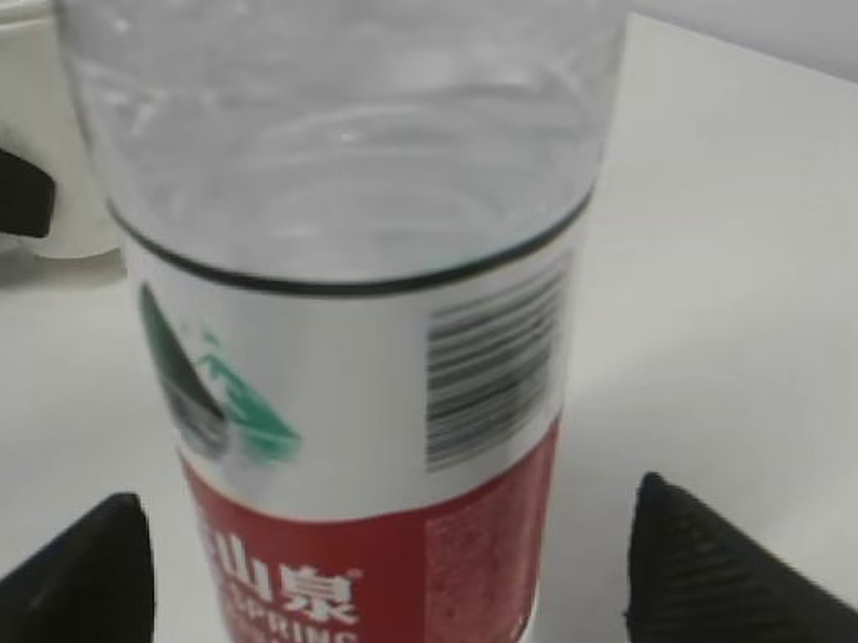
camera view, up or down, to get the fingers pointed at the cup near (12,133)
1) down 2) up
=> 2
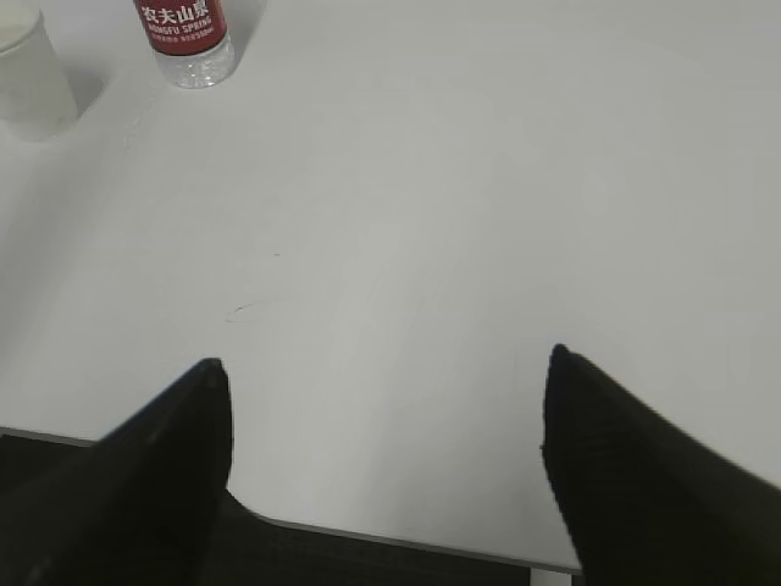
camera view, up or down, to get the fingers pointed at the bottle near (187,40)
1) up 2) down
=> 1
